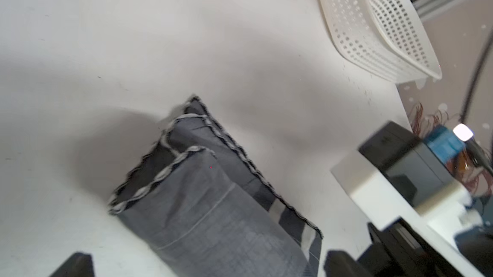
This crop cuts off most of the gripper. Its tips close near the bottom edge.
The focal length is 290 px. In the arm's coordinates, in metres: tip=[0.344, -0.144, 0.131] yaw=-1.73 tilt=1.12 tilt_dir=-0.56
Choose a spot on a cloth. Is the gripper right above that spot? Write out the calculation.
Cloth: pixel (196, 200)
Where the gripper would land: (90, 266)
Offset right in the picture: about 0.032 m
Offset up in the picture: about 0.032 m
Picture right, in the arm's axes = (cos(yaw), sin(yaw)) = (cos(-1.73), sin(-1.73)) = (-0.159, -0.987)
Picture up, in the arm's axes = (-sin(yaw), cos(yaw)) = (0.987, -0.159)
Move = offset right * picture right + offset up * picture up = 0.032 * (-0.159, -0.987) + 0.032 * (0.987, -0.159) = (0.026, -0.037) m
New position = tip + move = (0.344, -0.144) + (0.026, -0.037) = (0.370, -0.181) m
Length of the move = sqrt(0.026^2 + (-0.037)^2) = 0.045 m
Lined up (within 0.02 m)? 0.045 >= 0.02, so no
